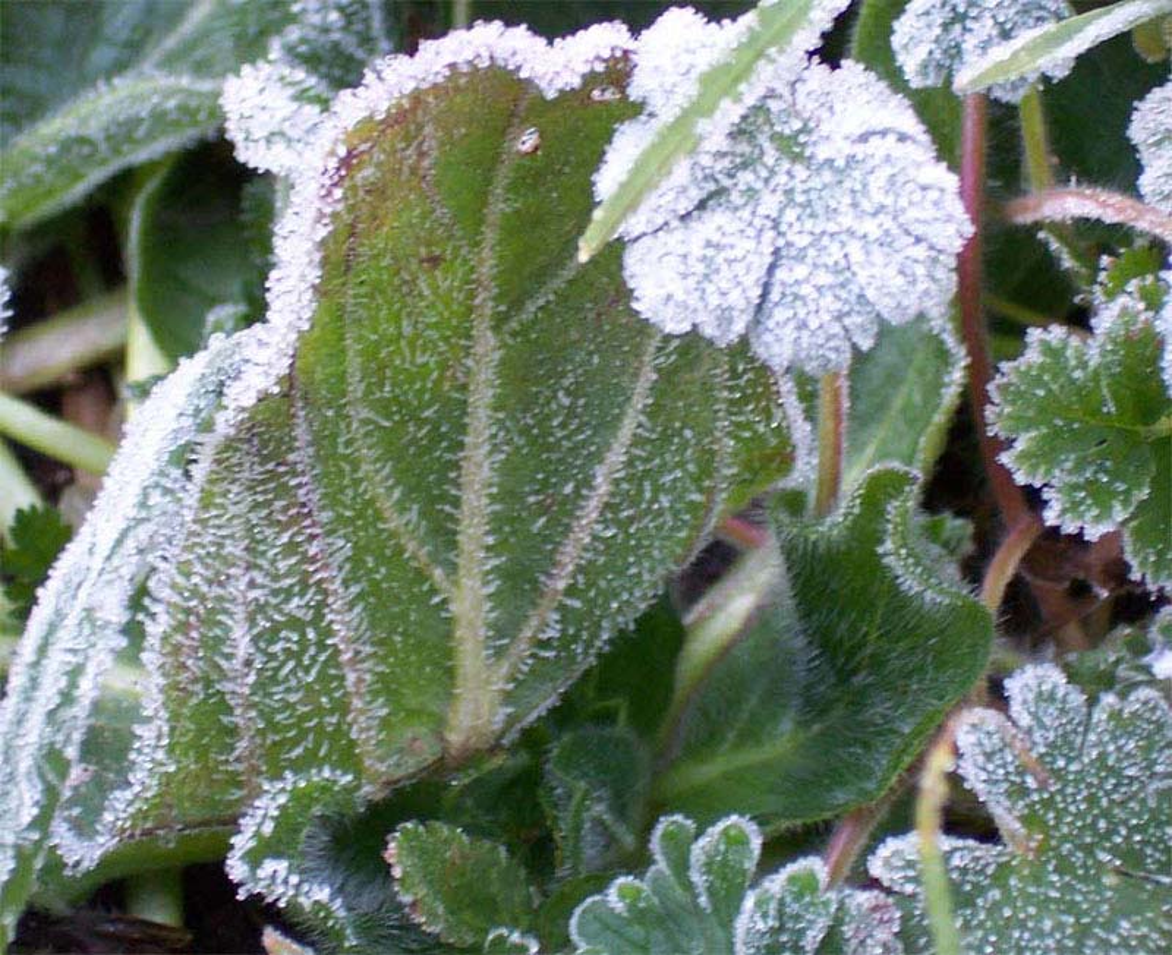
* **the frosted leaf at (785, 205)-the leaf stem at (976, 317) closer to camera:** the frosted leaf
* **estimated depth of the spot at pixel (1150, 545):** 20 centimeters
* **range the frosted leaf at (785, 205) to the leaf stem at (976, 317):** 5 centimeters
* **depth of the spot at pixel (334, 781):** 20 centimeters
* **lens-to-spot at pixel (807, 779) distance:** 21 centimeters
